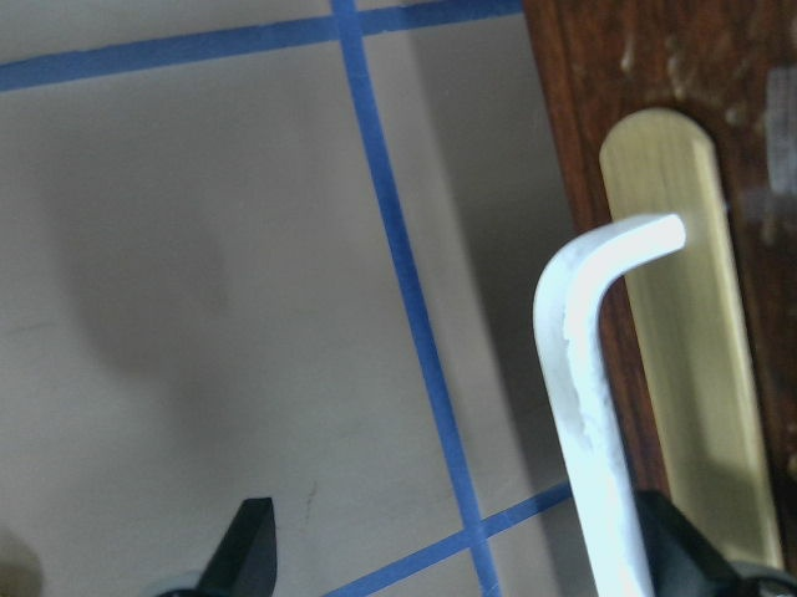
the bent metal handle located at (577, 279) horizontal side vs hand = right
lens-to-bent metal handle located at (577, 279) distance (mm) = 126
